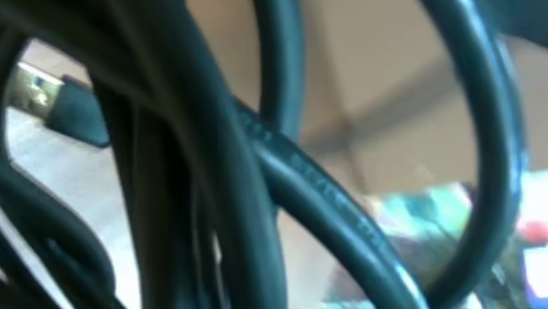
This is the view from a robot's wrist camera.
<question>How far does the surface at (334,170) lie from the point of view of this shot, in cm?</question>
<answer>86.1</answer>
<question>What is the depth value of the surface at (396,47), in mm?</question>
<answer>862</answer>
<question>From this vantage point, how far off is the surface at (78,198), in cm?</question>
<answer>36.0</answer>
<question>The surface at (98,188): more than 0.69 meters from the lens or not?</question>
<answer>no</answer>
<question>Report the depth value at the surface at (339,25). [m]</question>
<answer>0.873</answer>
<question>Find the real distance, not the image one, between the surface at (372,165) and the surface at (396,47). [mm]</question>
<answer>211</answer>
